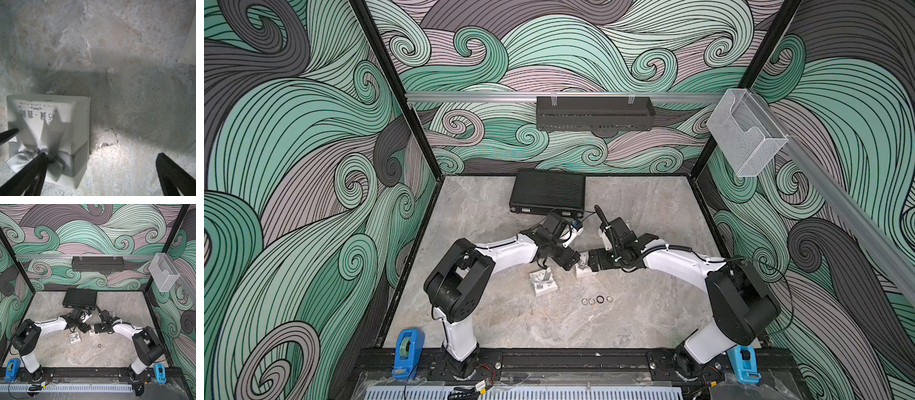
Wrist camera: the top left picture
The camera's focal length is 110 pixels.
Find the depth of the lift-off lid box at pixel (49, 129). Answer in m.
roughly 0.103 m
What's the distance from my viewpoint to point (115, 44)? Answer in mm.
roughly 127 mm
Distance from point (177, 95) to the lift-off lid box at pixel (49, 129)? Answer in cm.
roughly 13.6 cm
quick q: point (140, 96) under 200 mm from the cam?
yes
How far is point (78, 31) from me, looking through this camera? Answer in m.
roughly 0.134 m
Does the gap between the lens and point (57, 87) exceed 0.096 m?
yes
